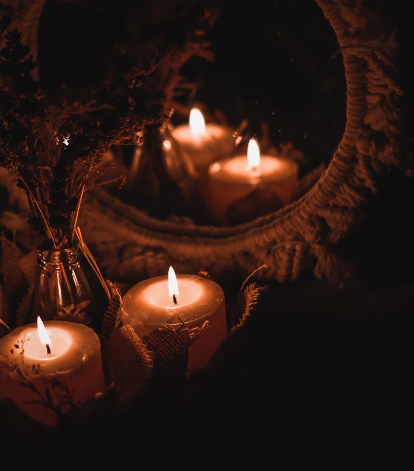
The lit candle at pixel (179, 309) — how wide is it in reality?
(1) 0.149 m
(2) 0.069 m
(2)
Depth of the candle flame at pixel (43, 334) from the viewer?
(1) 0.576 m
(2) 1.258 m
(1)
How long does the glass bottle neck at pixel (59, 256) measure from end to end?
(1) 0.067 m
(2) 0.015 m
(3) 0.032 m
(3)
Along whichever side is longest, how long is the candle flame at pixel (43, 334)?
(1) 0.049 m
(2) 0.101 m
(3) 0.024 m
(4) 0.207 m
(3)
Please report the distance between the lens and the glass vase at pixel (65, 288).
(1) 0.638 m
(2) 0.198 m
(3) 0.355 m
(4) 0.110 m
(1)
